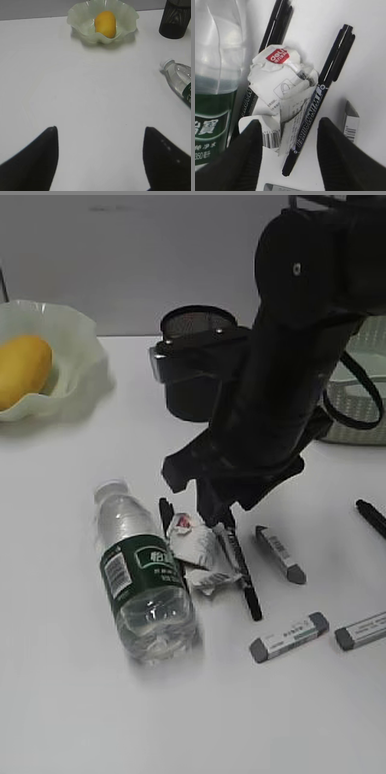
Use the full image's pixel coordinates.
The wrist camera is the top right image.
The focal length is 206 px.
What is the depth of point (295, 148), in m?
0.178
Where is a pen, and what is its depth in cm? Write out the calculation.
Position in the image: (323, 90)
Edges: (286, 175), (350, 26)
Apparent size = √((350 - 286)² + (175 - 26)²) = 162 px
Actual size ≈ 13.8 cm
Distance = focal length · actual size / apparent size = 206 · 13.8 / 162 = 17.5 cm
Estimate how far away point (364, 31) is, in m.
0.156
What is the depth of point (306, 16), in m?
0.159
